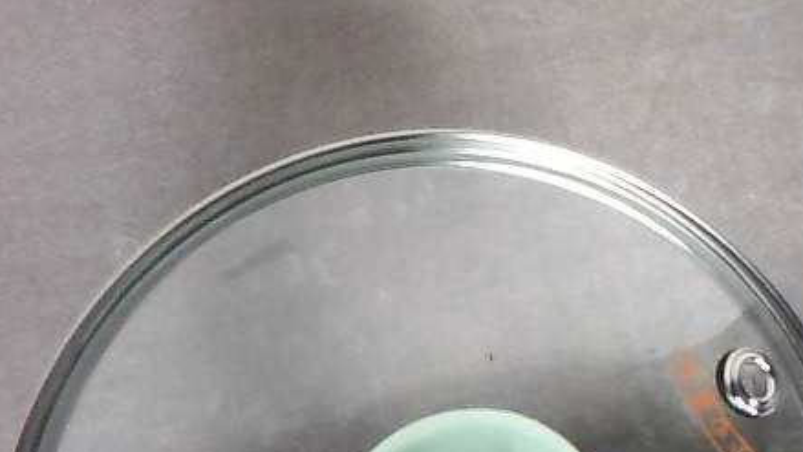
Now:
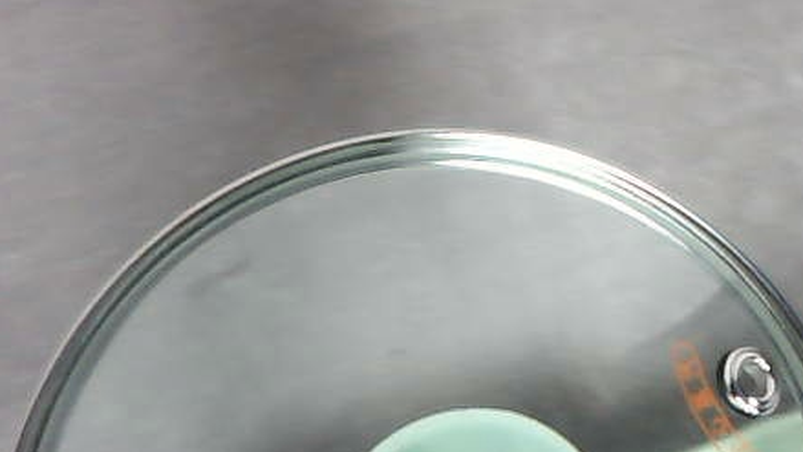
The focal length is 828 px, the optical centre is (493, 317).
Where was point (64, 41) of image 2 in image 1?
[185, 34]
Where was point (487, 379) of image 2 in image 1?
[580, 391]
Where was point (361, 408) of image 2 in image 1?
hidden
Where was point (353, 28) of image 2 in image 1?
[462, 38]
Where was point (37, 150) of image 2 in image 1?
[154, 140]
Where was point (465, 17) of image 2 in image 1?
[570, 33]
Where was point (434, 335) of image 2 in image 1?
[532, 344]
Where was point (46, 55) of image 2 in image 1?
[167, 48]
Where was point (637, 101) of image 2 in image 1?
[734, 125]
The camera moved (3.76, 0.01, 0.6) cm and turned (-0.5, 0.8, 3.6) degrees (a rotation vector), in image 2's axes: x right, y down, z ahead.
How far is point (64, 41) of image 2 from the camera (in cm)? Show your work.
In image 1: (185, 34)
Lens distortion: small
Without the rotation = (185, 34) rotated by (0.5, -0.8, -3.6) degrees = (153, 45)
Shift in x = 153 − 64 = 89 px
Pixels from centre = 153 − 493 = -340 px
Depth = (focal length × move right − pixels from centre × move ahead) / shift = (828 × 3.76 − (-340) × 0.6) / 89 = (3113.28 − (-204)) / 89 = 3317.28 / 89 = 37.3 cm
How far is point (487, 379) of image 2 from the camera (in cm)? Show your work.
In image 1: (580, 391)
Lens distortion: small
Without the rotation = (580, 391) rotated by (0.5, -0.8, -3.6) degrees = (573, 378)
Shift in x = 573 − 487 = 86 px
Pixels from centre = 573 − 493 = 80 px
Depth = (focal length × move right − pixels from centre × move ahead) / shift = (828 × 3.76 − 80 × 0.6) / 86 = (3113.28 − 48) / 86 = 3065.28 / 86 = 35.6 cm
